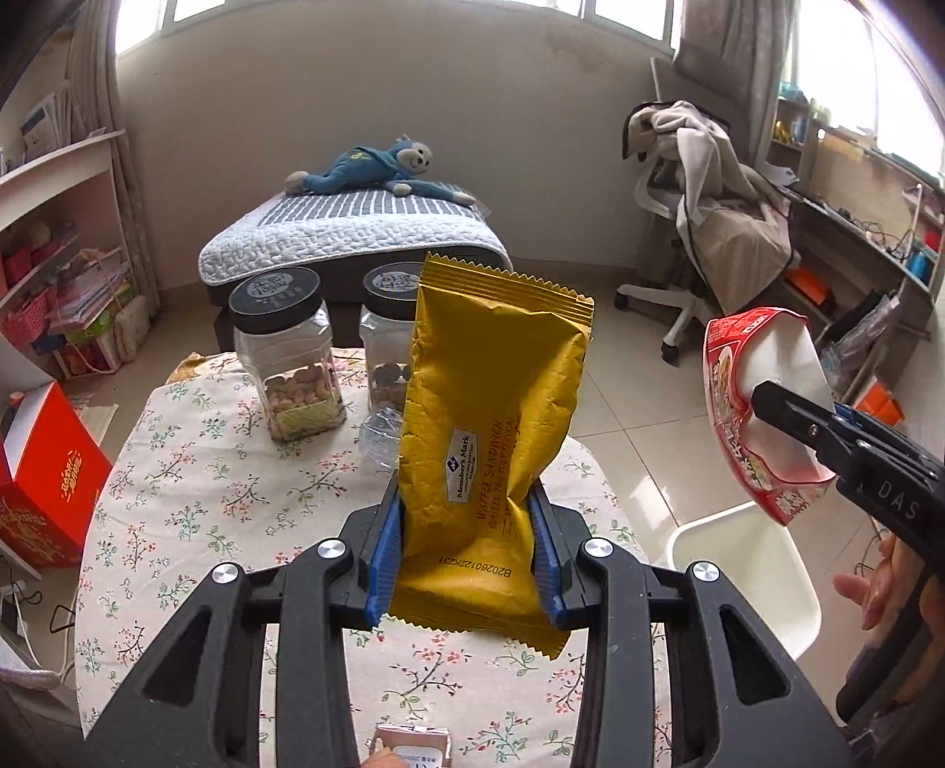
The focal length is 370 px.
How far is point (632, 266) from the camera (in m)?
1.37
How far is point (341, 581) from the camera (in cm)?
7.0
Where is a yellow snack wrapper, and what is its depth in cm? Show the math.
Location: (491, 426)
Edge pixels: (400, 450), (551, 461)
Size in the image = sqrt((551 - 400)^2 + (461 - 450)^2) = 151 px
Actual size ≈ 4.4 cm
Depth = focal length * actual size / size in the image = 370 * 4.4 / 151 = 10.8 cm
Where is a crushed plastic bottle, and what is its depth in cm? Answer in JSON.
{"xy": [381, 432], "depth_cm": 34.8}
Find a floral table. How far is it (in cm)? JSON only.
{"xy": [195, 508], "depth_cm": 28.5}
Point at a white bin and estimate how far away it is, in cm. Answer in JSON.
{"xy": [750, 579], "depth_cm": 34.4}
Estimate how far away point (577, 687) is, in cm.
20.9
